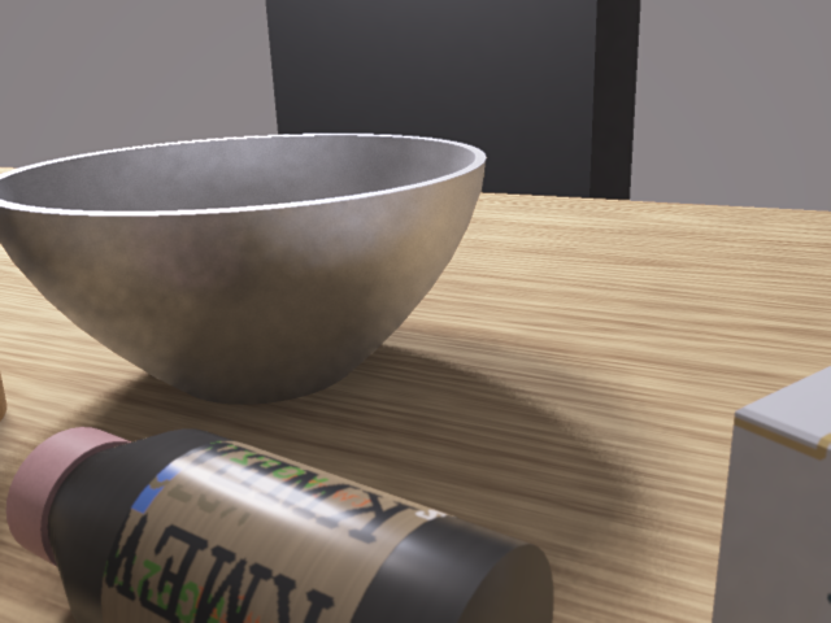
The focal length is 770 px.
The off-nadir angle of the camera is 71 degrees.
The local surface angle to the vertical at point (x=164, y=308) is 28 degrees.
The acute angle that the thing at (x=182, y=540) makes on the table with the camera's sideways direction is 34 degrees.
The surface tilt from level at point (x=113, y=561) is 61 degrees.
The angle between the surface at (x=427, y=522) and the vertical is 75 degrees.
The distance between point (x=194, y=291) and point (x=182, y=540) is 3.7 in.
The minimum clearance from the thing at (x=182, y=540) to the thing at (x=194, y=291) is 1.7 in.
